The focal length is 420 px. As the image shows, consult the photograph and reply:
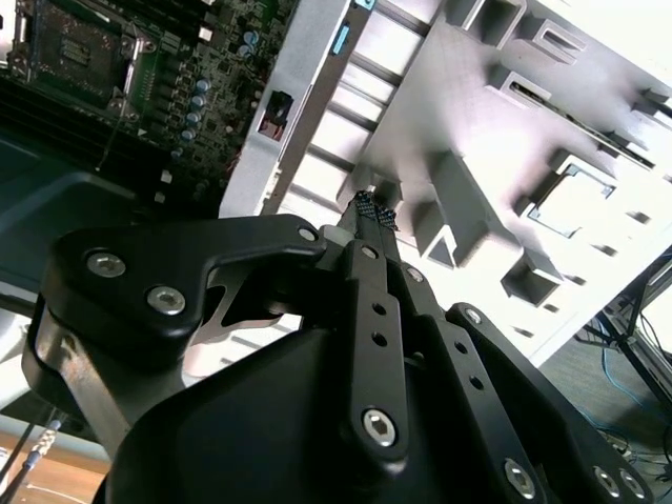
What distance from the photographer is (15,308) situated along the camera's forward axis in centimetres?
23.3

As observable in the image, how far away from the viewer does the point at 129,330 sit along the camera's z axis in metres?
0.067

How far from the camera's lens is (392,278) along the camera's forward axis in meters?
0.124

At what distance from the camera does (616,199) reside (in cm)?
36.1

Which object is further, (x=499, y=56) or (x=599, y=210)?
(x=599, y=210)

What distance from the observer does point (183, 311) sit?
0.237 ft

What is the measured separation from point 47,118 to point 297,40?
271 mm

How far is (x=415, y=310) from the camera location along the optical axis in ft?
0.349

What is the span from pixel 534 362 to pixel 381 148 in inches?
12.37

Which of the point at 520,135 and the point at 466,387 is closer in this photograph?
the point at 466,387

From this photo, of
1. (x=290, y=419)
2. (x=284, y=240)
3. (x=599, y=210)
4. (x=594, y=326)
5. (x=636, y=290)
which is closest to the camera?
(x=290, y=419)

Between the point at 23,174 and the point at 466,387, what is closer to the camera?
the point at 466,387

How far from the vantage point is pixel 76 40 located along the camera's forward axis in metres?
0.292

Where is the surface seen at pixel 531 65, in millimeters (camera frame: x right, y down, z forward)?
(145, -138, 307)

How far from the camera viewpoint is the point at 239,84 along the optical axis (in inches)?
12.04

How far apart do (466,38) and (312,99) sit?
11.9 centimetres

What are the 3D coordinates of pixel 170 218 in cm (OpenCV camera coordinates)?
(-13.9, -2.8, 35.1)

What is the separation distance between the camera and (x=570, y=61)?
0.933 feet

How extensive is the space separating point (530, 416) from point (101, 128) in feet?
1.160

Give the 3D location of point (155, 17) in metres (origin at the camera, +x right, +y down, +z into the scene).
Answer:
(-0.125, -0.162, 0.285)

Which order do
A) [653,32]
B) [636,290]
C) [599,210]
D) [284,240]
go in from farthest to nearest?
[636,290]
[599,210]
[653,32]
[284,240]

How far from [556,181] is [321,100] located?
0.203 m

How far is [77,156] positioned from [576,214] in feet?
1.380
